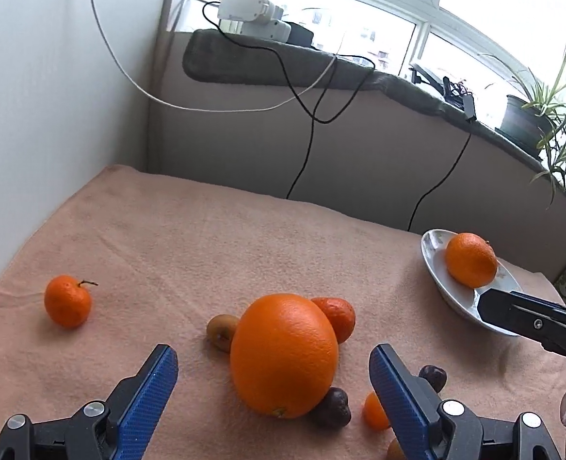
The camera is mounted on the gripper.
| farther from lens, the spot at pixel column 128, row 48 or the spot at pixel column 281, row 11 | The spot at pixel column 281, row 11 |
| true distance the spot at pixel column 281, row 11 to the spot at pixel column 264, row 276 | 44.1 cm |
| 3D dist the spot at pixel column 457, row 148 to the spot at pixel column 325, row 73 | 27.2 cm |
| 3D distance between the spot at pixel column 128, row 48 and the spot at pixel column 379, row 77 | 36.4 cm |
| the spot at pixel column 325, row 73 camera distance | 41.0 cm |
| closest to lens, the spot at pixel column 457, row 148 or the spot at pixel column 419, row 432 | The spot at pixel column 419, row 432 |
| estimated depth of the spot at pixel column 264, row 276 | 25.7 cm |
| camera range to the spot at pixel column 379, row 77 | 40.9 cm |
